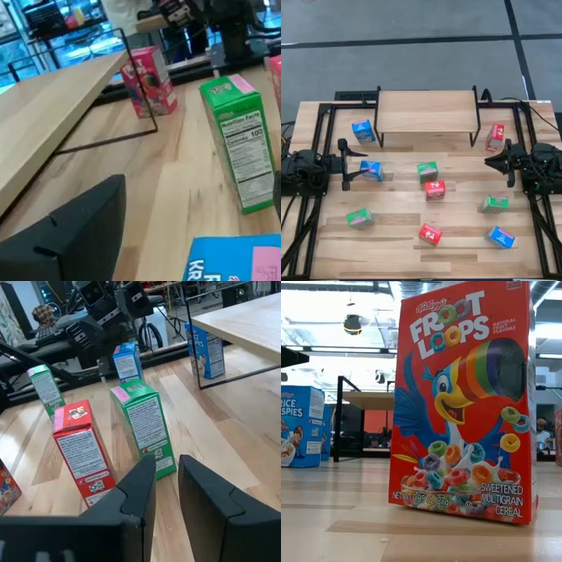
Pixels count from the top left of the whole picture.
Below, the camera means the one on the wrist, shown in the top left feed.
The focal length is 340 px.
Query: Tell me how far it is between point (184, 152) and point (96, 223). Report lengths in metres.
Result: 0.418 meters
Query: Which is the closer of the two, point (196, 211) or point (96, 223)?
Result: point (96, 223)
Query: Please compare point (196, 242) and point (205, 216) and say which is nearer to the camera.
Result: point (196, 242)
